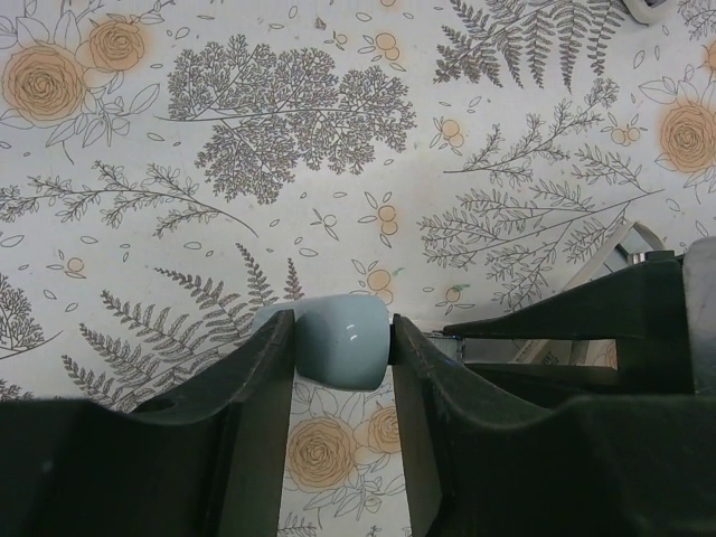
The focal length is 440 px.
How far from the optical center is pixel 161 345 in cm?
22.5

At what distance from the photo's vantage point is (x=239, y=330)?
230 millimetres

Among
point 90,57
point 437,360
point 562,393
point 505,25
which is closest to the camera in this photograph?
point 437,360

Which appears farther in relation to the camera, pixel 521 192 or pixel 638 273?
pixel 521 192

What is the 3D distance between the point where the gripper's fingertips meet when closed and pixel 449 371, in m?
0.060

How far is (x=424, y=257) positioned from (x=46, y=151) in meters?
0.203

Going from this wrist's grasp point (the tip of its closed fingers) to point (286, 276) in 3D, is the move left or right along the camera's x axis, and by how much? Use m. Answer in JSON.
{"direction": "left", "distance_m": 0.032}

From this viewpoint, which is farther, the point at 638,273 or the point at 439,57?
the point at 439,57

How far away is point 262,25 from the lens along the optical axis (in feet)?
0.764

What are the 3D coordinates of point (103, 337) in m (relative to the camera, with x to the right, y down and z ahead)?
(-0.125, 0.033, 0.221)

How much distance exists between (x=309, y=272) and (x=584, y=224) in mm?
164

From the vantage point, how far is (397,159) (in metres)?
0.242

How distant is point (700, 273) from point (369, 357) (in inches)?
3.66

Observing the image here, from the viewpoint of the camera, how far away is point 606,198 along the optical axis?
258mm

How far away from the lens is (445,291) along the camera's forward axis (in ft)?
0.803

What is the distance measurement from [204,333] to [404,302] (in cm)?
10.8

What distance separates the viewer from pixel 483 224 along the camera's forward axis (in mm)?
248

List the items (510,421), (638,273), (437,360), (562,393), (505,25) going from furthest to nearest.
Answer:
1. (505,25)
2. (562,393)
3. (638,273)
4. (437,360)
5. (510,421)

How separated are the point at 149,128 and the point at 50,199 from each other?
0.061 metres

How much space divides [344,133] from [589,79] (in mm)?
152

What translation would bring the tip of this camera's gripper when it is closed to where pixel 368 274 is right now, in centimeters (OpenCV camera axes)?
(1.2, -1.7, 9.0)

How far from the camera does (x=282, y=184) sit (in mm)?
233

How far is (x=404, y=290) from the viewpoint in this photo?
0.793 ft

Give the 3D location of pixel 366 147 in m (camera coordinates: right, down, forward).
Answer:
(0.009, -0.068, 0.240)

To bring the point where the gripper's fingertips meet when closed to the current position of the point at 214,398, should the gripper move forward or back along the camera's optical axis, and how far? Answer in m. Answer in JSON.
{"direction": "back", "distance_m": 0.072}

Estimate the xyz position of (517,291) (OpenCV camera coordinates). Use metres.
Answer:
(0.096, 0.011, 0.250)

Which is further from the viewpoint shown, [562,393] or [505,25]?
[505,25]
